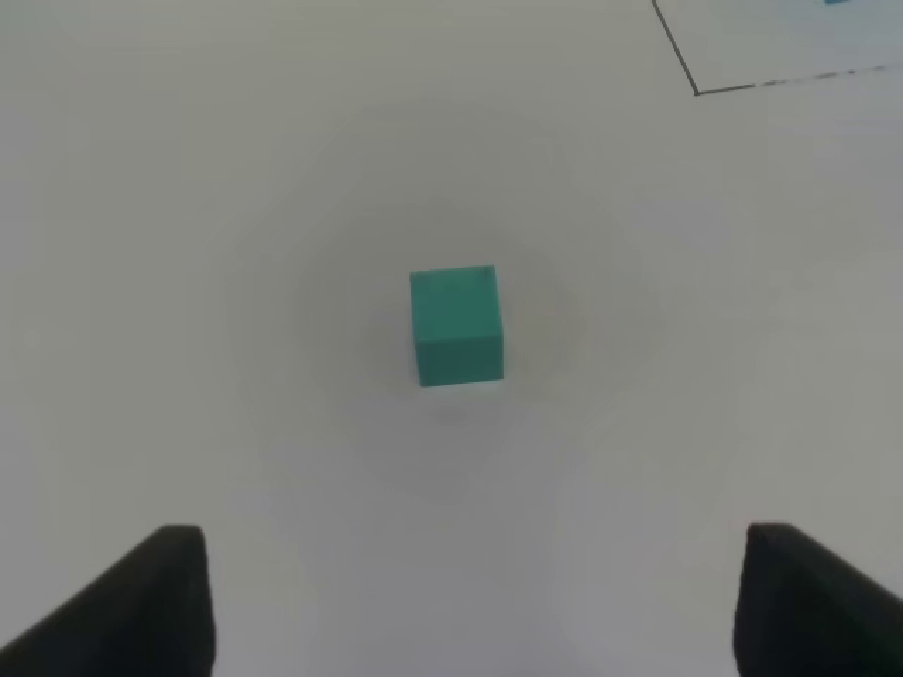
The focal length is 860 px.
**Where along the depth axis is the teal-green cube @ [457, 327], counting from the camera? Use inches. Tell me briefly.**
The teal-green cube @ [457, 327] appears at a camera distance of 15 in.

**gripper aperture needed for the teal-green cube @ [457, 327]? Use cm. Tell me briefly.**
A gripper closing on the teal-green cube @ [457, 327] needs an opening of about 4 cm.

